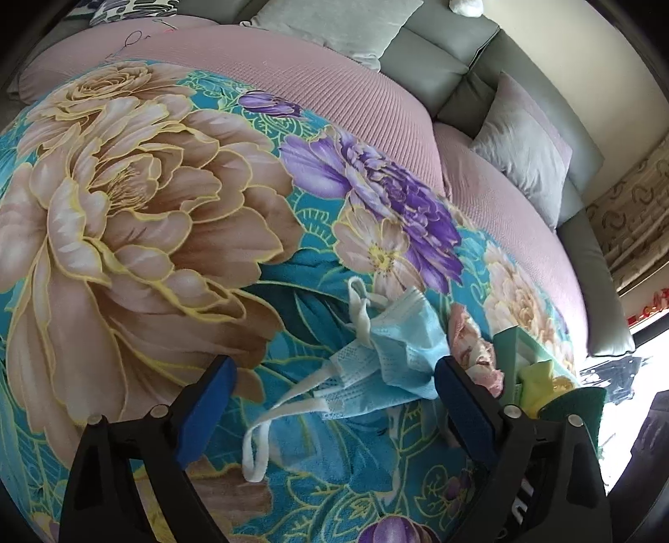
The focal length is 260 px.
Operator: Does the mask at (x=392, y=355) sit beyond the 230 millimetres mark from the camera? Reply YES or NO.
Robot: NO
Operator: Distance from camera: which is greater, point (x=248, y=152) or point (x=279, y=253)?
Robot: point (x=248, y=152)
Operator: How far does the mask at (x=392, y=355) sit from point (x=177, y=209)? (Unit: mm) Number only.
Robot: 145
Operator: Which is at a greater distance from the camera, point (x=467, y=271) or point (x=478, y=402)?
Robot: point (x=467, y=271)
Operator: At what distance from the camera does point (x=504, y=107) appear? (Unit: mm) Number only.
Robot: 470
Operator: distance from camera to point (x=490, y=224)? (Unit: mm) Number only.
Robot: 365
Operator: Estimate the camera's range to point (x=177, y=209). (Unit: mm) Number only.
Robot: 129
